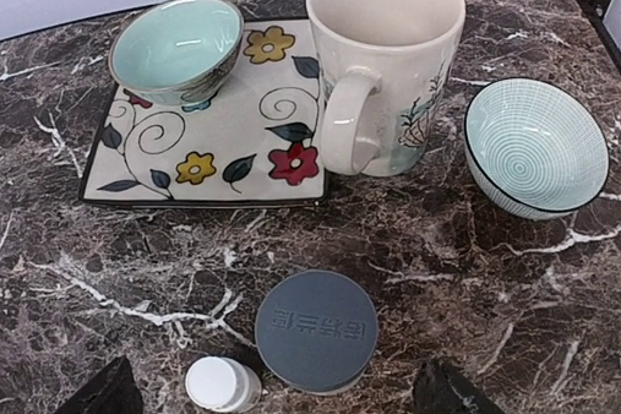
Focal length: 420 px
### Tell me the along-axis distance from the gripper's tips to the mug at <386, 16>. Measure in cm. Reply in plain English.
The forward distance from the fingertips along the approach axis to the mug at <386, 16> is 21.9 cm.

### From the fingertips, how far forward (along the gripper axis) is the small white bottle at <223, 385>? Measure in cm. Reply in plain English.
Depth-wise, along the approach, the small white bottle at <223, 385> lies in front of the fingers by 7.0 cm.

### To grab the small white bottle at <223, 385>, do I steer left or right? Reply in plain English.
The small white bottle at <223, 385> is positioned to the gripper's left.

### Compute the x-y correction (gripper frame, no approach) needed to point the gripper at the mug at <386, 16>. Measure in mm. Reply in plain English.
In the gripper's own frame, pointing the fingers straight at the mug at <386, 16> calls for a shift of 71 mm right and 68 mm up.

